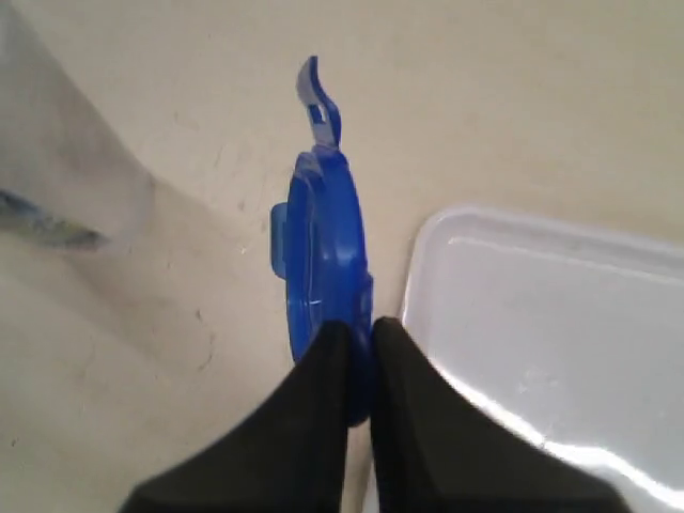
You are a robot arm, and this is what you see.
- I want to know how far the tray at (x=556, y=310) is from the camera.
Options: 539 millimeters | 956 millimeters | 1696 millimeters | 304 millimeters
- 304 millimeters
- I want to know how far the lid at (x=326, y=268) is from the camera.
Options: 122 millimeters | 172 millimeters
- 122 millimeters
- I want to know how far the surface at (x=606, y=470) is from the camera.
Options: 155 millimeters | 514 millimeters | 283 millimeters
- 283 millimeters
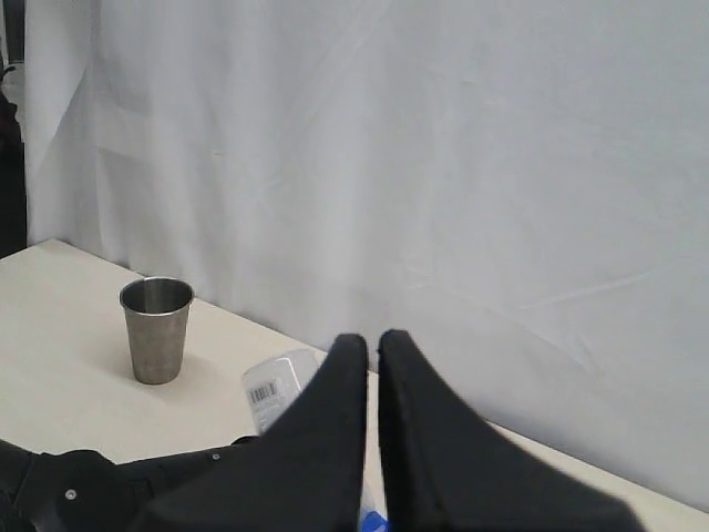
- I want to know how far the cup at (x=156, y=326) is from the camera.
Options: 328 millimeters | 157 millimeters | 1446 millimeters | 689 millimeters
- 689 millimeters
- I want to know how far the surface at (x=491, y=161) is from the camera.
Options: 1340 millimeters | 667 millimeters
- 667 millimeters
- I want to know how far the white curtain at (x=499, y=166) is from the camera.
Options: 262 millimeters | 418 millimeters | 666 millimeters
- 666 millimeters
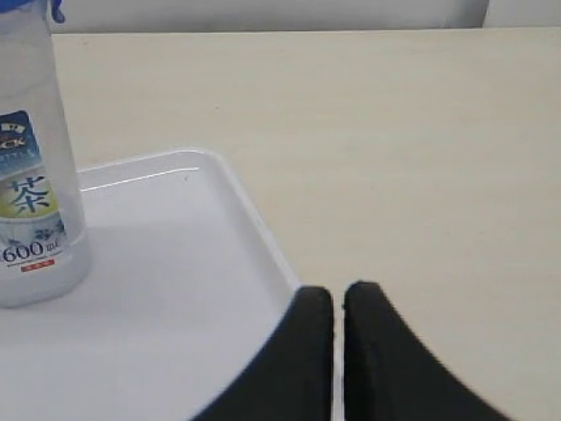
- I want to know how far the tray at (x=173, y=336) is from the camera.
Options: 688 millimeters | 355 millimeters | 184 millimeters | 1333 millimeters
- 355 millimeters
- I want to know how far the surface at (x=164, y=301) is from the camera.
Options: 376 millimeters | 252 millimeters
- 376 millimeters
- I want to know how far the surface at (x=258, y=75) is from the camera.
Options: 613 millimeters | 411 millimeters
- 613 millimeters
